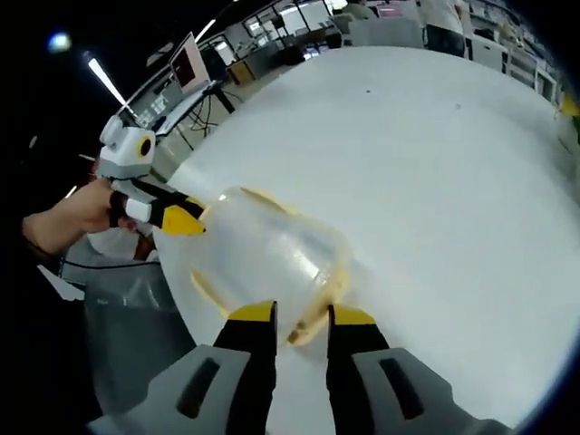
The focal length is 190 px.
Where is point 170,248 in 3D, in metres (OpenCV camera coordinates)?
(-0.276, 0.062, 0.353)

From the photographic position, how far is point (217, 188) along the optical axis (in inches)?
14.95

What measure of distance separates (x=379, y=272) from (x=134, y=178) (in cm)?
32.0

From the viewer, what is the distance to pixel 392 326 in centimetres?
14.8

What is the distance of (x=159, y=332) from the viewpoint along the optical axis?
0.242 metres

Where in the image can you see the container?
(262, 250)

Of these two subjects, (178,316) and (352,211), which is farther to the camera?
(178,316)

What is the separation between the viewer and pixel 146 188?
0.203 meters

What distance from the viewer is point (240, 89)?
3649mm

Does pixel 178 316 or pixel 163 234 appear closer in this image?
pixel 178 316

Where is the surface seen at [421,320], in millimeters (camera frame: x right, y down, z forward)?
(120, 96, 138)

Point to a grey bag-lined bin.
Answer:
(128, 317)

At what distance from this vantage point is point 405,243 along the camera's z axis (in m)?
0.183

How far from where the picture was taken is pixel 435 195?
0.626 feet

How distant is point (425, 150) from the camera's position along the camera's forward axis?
0.738ft

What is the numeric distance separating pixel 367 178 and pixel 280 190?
0.132 metres

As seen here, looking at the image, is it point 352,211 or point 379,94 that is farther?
point 379,94

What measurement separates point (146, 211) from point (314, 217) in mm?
201

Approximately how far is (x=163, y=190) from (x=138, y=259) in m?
0.549

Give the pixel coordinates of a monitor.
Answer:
(195, 64)
